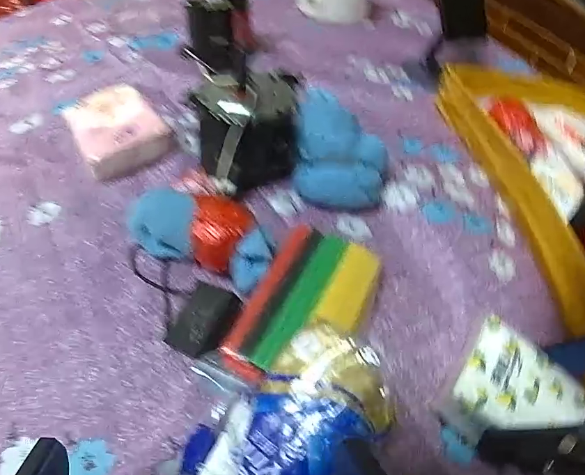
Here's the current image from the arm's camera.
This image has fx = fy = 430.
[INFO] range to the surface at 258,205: 25 centimeters.
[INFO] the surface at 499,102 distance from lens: 33 centimeters.
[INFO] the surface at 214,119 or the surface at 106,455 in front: The surface at 106,455.
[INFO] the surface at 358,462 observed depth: 10 centimeters.
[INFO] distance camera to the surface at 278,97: 24 centimeters.
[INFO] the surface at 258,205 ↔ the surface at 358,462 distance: 17 centimeters.
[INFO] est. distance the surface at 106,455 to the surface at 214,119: 17 centimeters.
